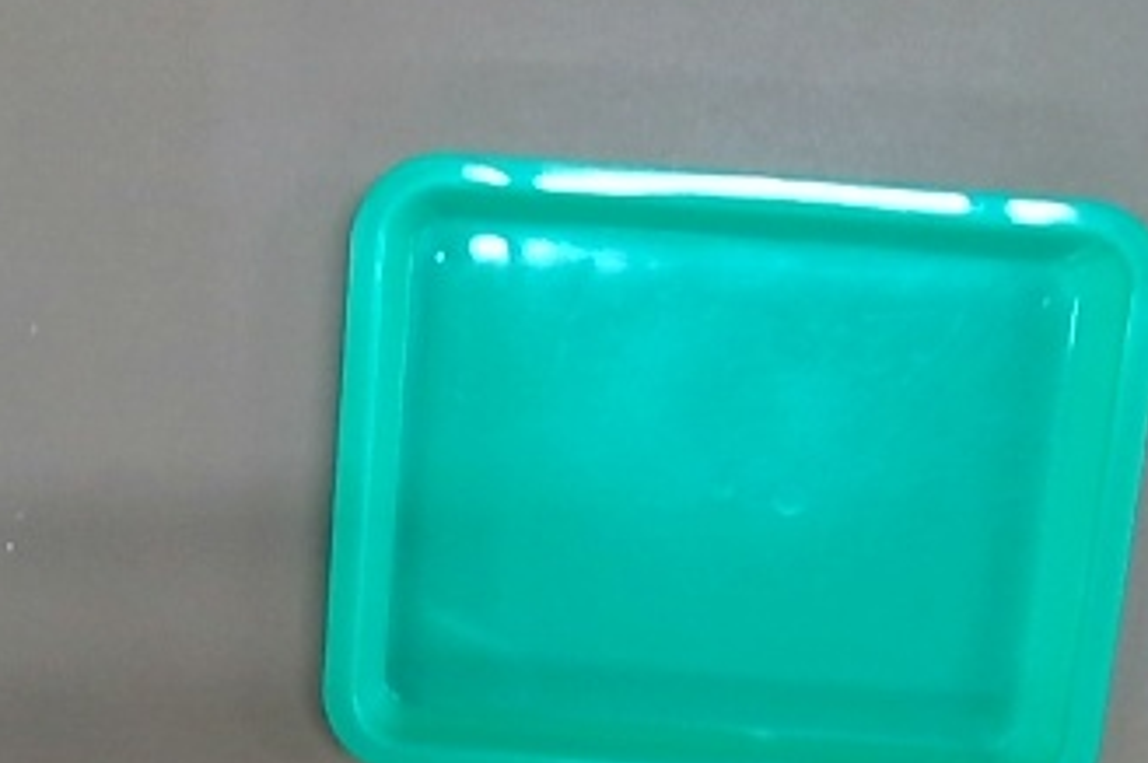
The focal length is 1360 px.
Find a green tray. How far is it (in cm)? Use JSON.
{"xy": [736, 477], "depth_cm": 58.8}
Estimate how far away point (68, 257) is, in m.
0.586
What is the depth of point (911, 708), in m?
0.599
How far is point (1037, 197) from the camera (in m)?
0.541
